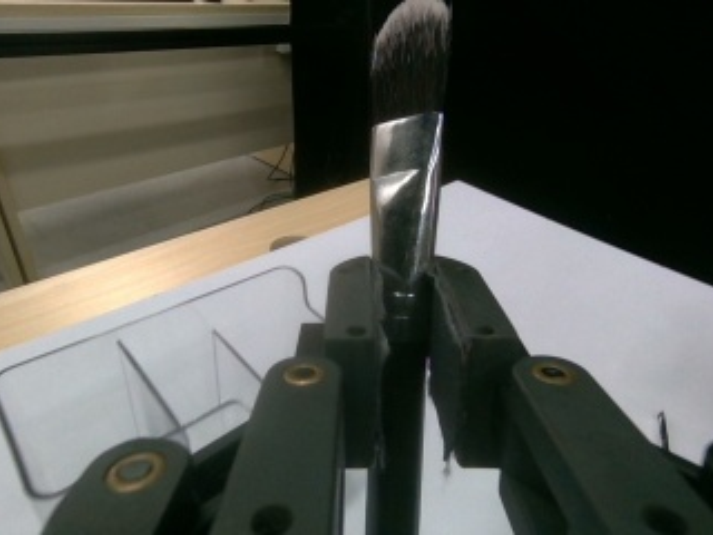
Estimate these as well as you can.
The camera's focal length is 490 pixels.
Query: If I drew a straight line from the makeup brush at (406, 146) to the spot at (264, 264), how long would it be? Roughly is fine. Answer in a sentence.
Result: Between the makeup brush at (406, 146) and the spot at (264, 264), the distance is 35cm.
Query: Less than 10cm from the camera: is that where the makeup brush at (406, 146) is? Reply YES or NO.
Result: YES
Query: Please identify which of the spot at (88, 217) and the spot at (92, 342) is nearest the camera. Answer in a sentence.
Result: Of the two, the spot at (88, 217) and the spot at (92, 342), the one nearest the camera is the spot at (92, 342).
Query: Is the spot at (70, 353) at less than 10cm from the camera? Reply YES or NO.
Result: NO
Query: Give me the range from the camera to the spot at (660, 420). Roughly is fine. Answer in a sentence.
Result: The camera is separated from the spot at (660, 420) by 31cm.
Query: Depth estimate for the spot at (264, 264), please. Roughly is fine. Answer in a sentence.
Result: The camera's distance to the spot at (264, 264) comes out to 42cm.
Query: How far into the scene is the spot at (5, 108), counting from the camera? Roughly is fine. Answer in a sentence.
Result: The spot at (5, 108) lies at roughly 115cm from the camera.
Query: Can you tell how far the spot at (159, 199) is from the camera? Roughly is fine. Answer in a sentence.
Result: The z-distance from the camera to the spot at (159, 199) is 179cm.
